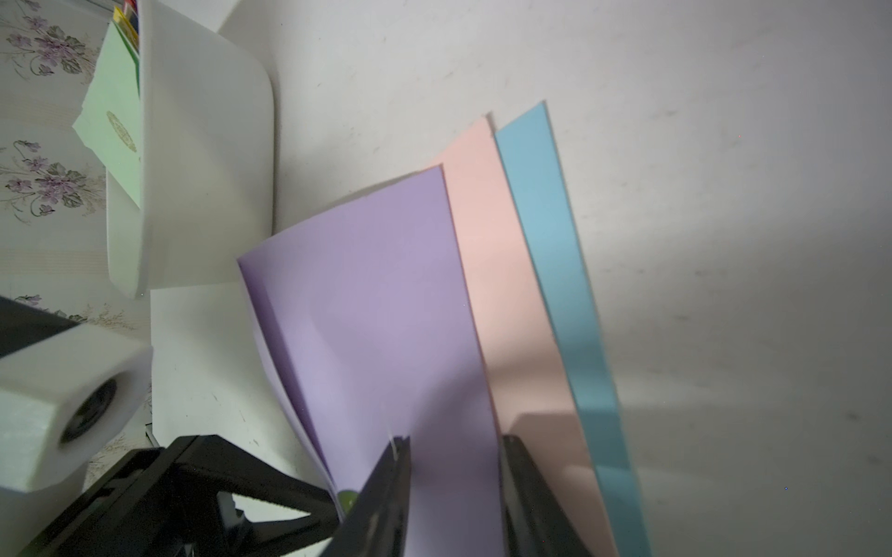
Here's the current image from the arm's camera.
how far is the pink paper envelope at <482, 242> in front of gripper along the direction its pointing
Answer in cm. Looking down the gripper's axis, the fingertips are behind the pink paper envelope at <482, 242> by 3.2 centimetres.
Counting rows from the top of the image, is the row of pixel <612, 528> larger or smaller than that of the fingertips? The row number is larger for pixel <612, 528>.
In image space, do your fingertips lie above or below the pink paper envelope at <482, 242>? In the picture, the fingertips are below the pink paper envelope at <482, 242>.
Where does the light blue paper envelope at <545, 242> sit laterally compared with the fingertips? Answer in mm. Lining my fingers up with the light blue paper envelope at <545, 242> takes a sideways move of 27 millimetres to the right.
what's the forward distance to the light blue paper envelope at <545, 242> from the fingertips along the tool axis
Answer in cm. In the pointing direction, the distance still to close between the jaws and the light blue paper envelope at <545, 242> is 2.1 centimetres.
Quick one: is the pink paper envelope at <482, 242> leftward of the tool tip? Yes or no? no
